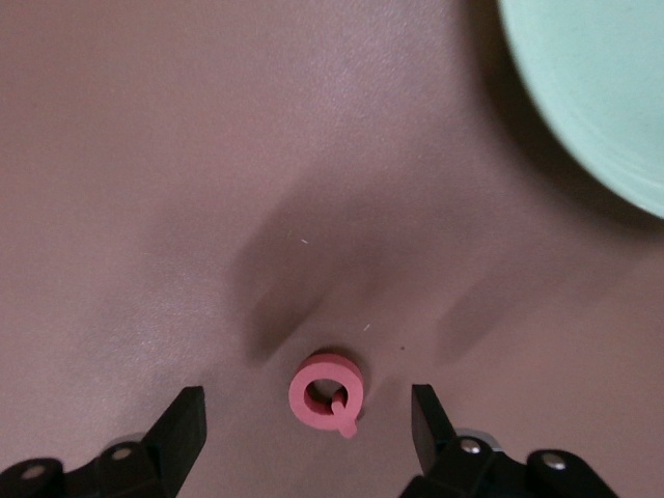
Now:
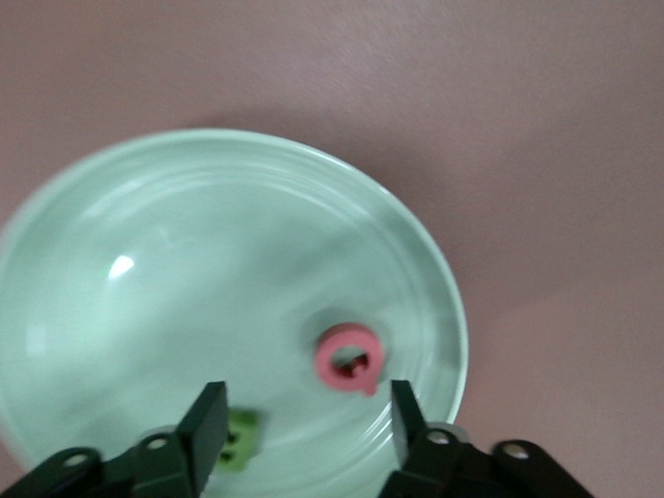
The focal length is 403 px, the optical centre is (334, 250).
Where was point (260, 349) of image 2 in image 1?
out of view
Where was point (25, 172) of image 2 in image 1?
out of view
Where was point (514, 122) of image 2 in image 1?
out of view
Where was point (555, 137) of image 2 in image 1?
out of view
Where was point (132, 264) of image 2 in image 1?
out of view
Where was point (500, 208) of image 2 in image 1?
out of view
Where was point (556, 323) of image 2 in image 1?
out of view
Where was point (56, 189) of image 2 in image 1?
out of view
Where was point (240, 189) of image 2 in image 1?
out of view
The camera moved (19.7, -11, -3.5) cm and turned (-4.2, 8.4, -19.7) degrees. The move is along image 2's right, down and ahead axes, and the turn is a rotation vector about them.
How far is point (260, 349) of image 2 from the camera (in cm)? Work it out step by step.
Match in image 1: out of view, so can't triangulate
Depth: about 18.7 cm
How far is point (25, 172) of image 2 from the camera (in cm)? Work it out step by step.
Match in image 1: out of view, so can't triangulate
Depth: about 16.4 cm
